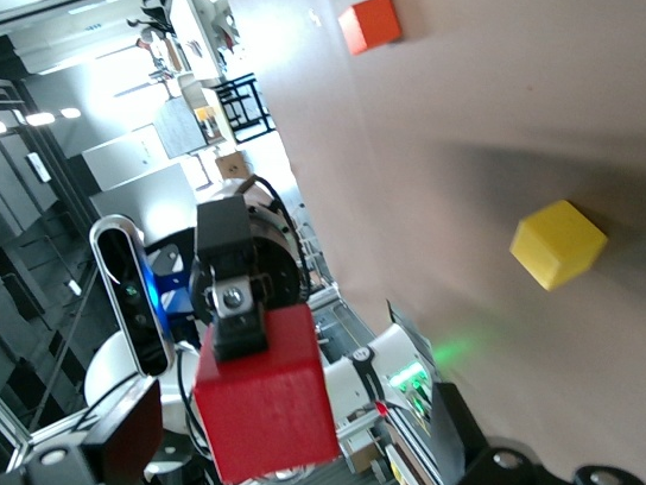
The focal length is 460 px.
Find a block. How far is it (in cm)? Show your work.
Pixel: (557, 244)
Edges: (528, 271), (583, 216)
Apparent span = √((583 - 528)² + (271 - 216)²) = 78 px
Physical span ≈ 6.4 cm
Distance = focal length × physical span / apparent span = 460 × 6.4 / 78 = 37.7 cm
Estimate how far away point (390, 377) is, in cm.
99.6
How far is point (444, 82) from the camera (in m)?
0.496
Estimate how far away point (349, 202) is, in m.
1.045
